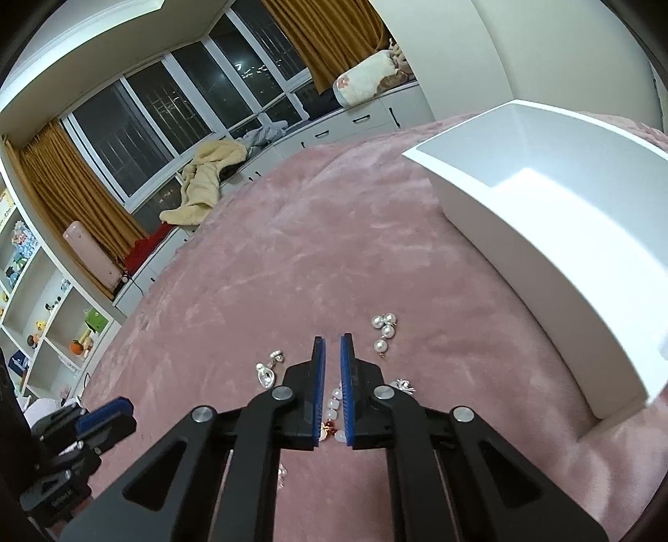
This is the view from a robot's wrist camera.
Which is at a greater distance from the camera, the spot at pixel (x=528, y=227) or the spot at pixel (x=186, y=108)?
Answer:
the spot at pixel (x=186, y=108)
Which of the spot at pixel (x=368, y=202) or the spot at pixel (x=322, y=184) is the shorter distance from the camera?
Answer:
the spot at pixel (x=368, y=202)
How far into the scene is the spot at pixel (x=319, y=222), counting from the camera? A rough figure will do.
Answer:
424 millimeters
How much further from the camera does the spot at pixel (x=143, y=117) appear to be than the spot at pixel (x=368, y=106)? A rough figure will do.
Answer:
223 millimeters
